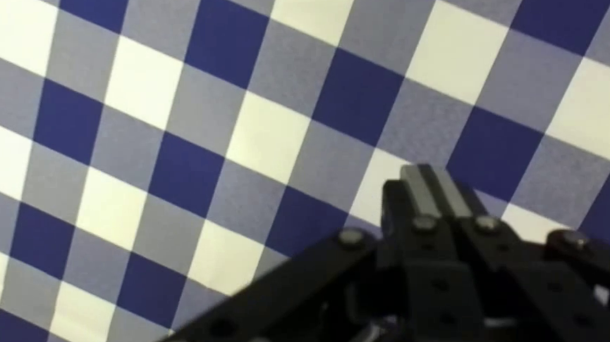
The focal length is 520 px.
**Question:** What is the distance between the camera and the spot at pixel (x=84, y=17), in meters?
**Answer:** About 0.308 m

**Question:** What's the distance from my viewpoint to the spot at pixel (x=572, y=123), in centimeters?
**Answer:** About 27.1 cm

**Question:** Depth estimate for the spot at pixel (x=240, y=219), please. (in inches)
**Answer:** About 12.9 in

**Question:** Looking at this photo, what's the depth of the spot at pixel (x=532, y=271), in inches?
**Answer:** About 4.0 in

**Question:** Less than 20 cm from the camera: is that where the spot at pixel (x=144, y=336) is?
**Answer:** No

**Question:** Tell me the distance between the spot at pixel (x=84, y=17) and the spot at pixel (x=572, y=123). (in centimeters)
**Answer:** About 28.4 cm

